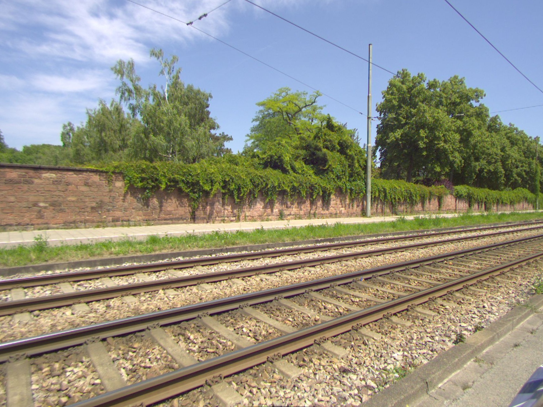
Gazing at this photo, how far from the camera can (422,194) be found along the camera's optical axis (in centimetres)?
2933

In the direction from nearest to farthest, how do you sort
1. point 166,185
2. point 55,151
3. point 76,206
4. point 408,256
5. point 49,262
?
1. point 49,262
2. point 408,256
3. point 76,206
4. point 166,185
5. point 55,151

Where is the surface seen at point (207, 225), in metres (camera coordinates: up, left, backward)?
(-0.89, 2.70, -14.43)

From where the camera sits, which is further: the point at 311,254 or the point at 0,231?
the point at 0,231

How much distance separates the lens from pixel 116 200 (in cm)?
1300

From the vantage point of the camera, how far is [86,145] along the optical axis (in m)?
53.5

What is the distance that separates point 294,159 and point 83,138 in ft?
147

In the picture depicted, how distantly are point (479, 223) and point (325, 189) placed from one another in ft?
30.9

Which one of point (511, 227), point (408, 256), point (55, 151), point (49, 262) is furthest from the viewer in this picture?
point (55, 151)

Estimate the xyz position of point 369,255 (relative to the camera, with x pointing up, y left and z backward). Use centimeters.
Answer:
(-139, -272, -926)

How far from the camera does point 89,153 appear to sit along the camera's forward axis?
5203cm

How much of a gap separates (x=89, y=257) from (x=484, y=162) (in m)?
55.7

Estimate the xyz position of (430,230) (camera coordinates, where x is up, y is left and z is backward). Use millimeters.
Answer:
(-1251, -7620, -15968)

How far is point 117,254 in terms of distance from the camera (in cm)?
764

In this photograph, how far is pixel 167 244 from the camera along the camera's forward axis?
872 cm

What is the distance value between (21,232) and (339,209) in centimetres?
1644

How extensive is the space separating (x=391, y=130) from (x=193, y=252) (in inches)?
1392

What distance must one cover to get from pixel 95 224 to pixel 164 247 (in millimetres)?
5597

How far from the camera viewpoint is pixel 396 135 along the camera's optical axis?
3613 cm

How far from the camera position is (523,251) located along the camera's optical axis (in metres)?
10.6

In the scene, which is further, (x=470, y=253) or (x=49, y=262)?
(x=470, y=253)

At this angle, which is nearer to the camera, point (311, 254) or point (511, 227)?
point (311, 254)

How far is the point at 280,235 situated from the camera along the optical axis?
427 inches
